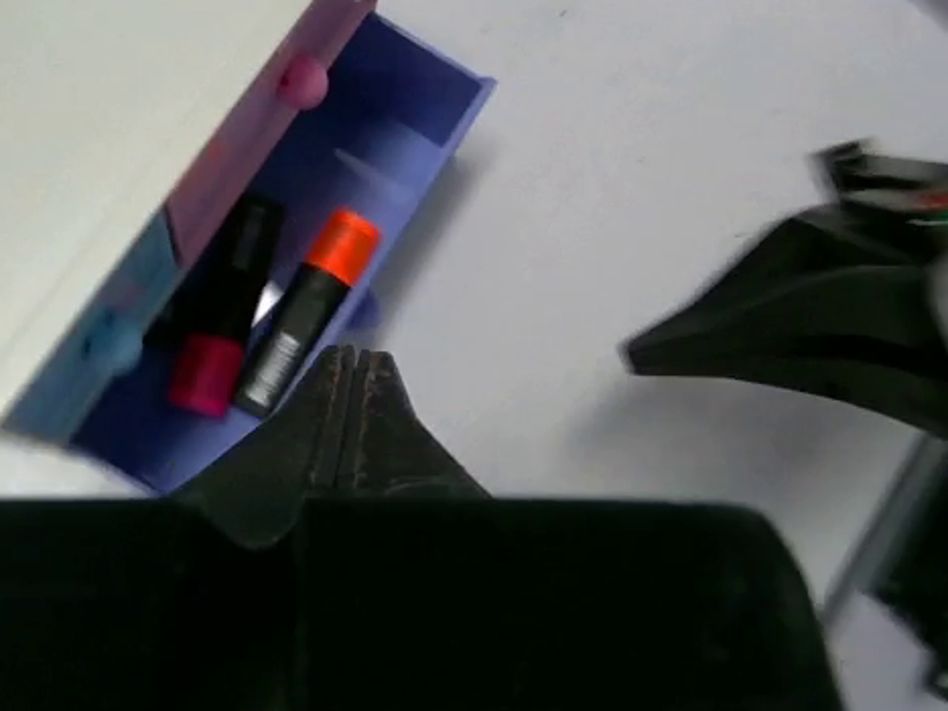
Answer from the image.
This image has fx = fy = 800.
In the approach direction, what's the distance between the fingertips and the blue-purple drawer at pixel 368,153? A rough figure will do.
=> 0.23 metres.
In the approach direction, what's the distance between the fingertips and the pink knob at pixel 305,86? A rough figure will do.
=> 0.15 metres.
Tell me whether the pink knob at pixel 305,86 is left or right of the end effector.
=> Left.
